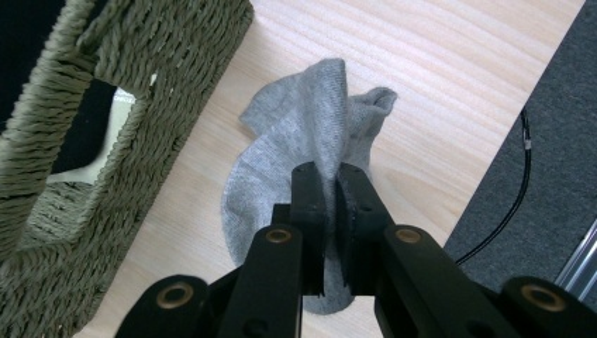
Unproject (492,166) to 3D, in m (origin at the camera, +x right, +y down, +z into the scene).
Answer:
(0.568, -0.005, 0.889)

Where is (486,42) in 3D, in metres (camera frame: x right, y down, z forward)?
(0.127, -0.085, 0.204)

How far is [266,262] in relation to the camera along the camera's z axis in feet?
0.215

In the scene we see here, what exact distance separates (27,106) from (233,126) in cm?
12.4

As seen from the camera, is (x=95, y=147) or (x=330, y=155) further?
(x=95, y=147)

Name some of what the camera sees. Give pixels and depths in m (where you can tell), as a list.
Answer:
- black cable (525, 172)
- woven green basket (85, 85): 0.113 m
- grey sock (303, 154): 0.145 m

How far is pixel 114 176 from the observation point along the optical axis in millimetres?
156

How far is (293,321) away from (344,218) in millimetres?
42

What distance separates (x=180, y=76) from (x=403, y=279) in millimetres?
155

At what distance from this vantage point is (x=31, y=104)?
99 mm

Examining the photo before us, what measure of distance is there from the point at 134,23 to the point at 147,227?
0.486 feet

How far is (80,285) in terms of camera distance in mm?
183

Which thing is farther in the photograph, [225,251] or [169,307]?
[225,251]

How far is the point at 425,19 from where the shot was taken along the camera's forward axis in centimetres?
20.7

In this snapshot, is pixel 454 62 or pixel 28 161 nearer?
pixel 28 161

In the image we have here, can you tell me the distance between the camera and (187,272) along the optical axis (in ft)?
0.717

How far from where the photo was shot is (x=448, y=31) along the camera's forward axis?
0.206 metres

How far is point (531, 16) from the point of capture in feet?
0.664
